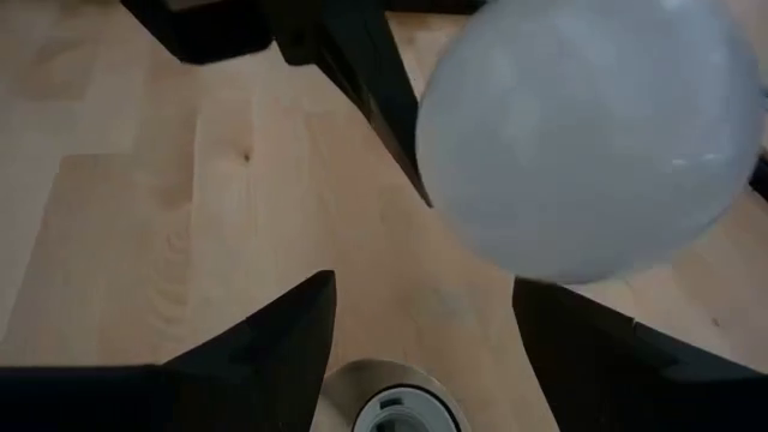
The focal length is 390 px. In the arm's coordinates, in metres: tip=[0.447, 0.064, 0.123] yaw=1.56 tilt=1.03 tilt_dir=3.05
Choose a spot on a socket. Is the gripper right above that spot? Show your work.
Socket: pixel (390, 409)
Going straight down, the gripper lands at: (372, 399)
Gap right in the image ≈ -0.001 m
Gap up in the image ≈ -0.020 m
Image right, in the arm's axes = (cos(yaw), sin(yaw)) = (cos(1.56), sin(1.56)) = (0.011, 1.000)
Image up, in the arm's axes = (-sin(yaw), cos(yaw)) = (-1.000, 0.011)
Move = gap right * image right + gap up * image up = -0.001 * (0.011, 1.000) + (-0.020) * (-1.000, 0.011) = (0.020, -0.001) m
Goal = tip + move = (0.447, 0.064) + (0.020, -0.001) = (0.467, 0.063) m
Length of the move = sqrt(0.020^2 + (-0.001)^2) = 0.02002 m
Lined up (within 0.02 m)? 0.02002 >= 0.02, so no
